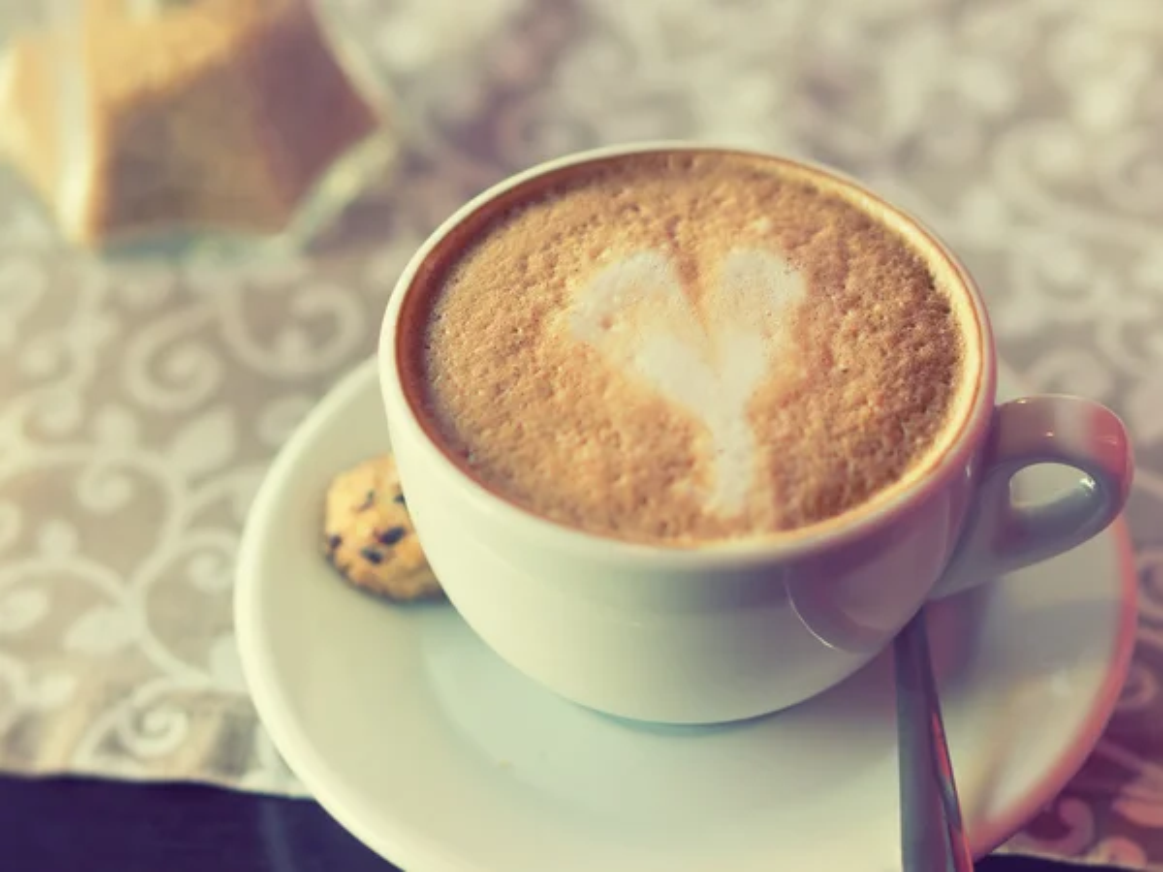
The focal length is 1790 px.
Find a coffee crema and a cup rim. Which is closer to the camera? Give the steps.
Coffee crema: at (687, 347), depth ≈ 29.7 cm
Cup rim: at (731, 547), depth ≈ 26.7 cm
Depths: 26.7 < 29.7
Answer: cup rim
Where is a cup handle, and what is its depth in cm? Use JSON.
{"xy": [1057, 516], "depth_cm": 30.1}
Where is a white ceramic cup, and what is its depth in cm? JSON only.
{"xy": [753, 586], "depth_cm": 26.9}
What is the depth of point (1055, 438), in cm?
28.8
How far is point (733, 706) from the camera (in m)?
0.29
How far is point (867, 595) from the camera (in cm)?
28.0
